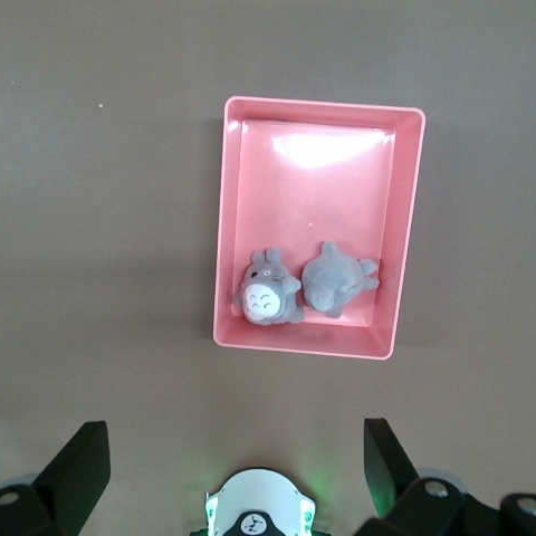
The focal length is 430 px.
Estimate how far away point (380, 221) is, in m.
0.635
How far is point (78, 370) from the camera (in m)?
0.722
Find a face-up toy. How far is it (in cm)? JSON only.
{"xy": [267, 296], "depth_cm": 59.6}
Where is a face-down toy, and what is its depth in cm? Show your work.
Location: (337, 279)
Edges: (324, 314), (350, 256)
Apparent size = sqrt((350 - 324)^2 + (314 - 256)^2) = 64 px
Real size ≈ 9.0 cm
Distance from the camera = focal length * real size / apparent size = 430 * 9.0 / 64 = 60.5 cm
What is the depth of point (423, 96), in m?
0.593
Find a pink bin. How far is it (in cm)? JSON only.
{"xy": [229, 223], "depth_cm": 60.6}
